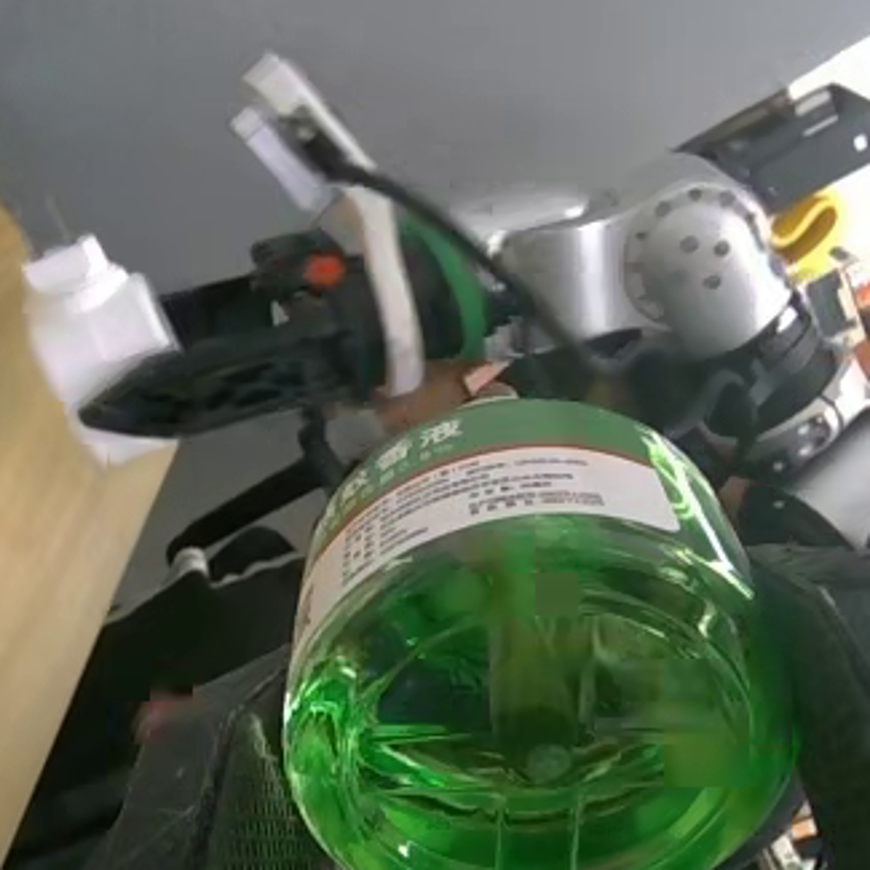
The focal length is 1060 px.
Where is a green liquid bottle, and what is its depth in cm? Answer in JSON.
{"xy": [536, 718], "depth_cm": 9.0}
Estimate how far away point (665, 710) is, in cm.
8.9
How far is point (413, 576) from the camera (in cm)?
8.3
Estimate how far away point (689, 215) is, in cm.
35.3
